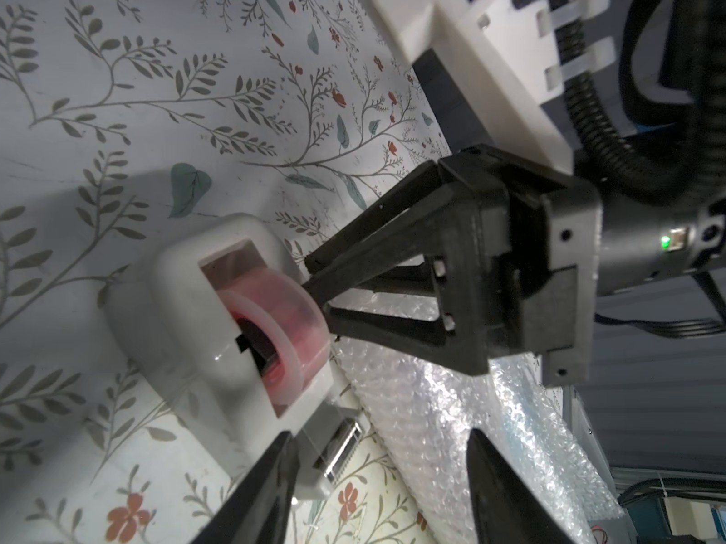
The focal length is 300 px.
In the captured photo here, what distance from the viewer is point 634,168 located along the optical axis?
3.34 inches

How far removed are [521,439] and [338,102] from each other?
0.982ft

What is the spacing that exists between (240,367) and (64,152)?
0.11 meters

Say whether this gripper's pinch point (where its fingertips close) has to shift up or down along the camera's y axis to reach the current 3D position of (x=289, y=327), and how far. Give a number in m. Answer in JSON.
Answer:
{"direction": "up", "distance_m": 0.032}

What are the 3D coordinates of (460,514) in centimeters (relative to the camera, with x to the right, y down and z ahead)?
(5.6, 12.9, 17.0)

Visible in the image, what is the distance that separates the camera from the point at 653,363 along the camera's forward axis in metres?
0.50

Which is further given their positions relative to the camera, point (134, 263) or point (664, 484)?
point (664, 484)

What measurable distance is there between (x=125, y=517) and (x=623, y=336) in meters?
0.67

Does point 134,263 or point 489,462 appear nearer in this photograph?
point 489,462

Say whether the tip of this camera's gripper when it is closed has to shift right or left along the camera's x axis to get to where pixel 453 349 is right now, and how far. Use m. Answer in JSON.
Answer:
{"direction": "right", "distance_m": 0.028}

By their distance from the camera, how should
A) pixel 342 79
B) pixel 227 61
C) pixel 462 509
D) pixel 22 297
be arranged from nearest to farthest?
1. pixel 22 297
2. pixel 462 509
3. pixel 227 61
4. pixel 342 79

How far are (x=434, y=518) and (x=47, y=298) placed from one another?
216mm

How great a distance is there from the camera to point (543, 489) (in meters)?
0.22

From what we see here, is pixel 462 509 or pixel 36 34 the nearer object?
pixel 36 34

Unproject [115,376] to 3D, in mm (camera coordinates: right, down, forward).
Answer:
(-93, 37, 121)

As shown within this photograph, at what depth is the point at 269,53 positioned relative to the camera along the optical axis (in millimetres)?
228

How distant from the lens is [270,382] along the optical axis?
0.12 metres

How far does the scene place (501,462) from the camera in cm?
7.6

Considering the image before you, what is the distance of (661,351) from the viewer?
48.6 centimetres

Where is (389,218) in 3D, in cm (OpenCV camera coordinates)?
(1.2, -2.2, 13.7)

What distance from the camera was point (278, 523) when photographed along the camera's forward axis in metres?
0.08

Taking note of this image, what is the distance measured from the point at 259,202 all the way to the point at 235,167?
22mm

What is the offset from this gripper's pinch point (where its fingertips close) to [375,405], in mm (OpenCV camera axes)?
(2, 21, 79)

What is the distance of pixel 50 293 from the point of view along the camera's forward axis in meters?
0.12

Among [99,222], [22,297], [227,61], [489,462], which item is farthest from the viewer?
[227,61]

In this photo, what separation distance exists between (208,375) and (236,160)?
4.95 inches

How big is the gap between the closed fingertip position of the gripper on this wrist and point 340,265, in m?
0.06
